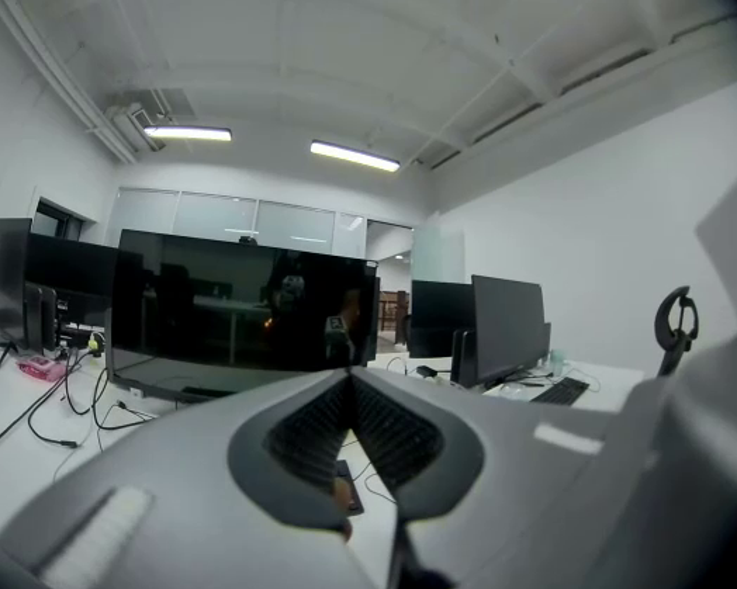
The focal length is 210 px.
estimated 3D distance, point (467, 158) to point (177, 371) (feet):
12.9
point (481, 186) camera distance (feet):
8.6
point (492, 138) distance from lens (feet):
7.6
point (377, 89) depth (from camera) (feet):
6.2
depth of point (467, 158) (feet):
9.3
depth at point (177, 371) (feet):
1.1
